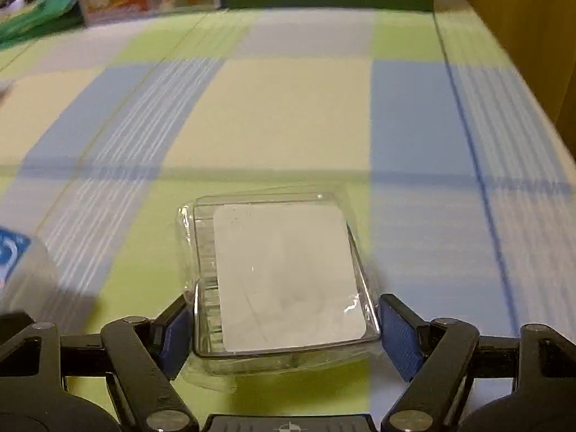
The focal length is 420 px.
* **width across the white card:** 44 mm.
